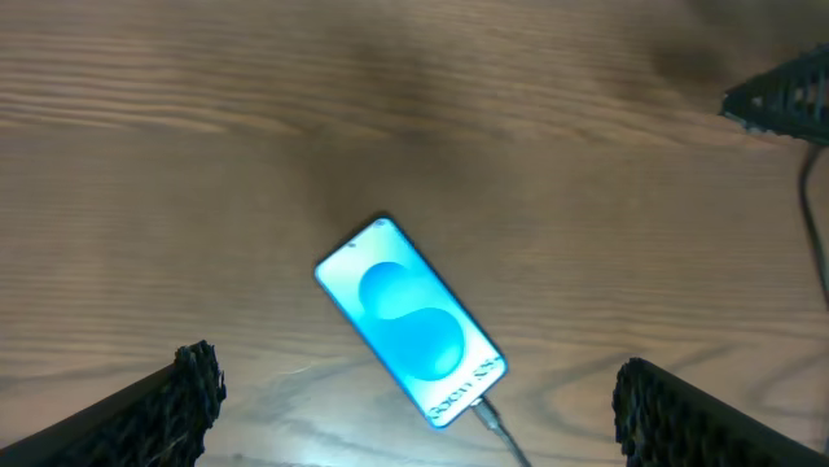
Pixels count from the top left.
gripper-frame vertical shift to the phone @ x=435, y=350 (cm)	15.1 down
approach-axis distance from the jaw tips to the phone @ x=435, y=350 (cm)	18.0
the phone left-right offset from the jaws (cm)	1.4 to the right
